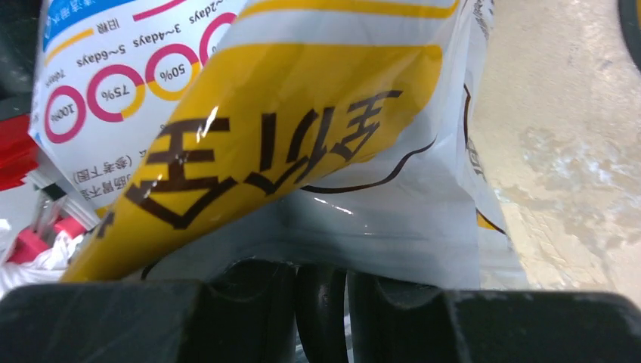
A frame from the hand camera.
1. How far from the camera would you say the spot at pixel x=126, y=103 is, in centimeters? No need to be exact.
About 10 cm.
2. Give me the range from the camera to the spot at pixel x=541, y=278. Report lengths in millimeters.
About 303 mm.
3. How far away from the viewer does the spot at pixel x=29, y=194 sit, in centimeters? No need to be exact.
About 72 cm.
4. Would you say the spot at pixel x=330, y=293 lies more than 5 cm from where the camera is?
Yes.
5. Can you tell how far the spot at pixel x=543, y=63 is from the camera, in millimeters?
About 205 mm.
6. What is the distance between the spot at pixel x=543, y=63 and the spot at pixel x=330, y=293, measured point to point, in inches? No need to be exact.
About 8 in.
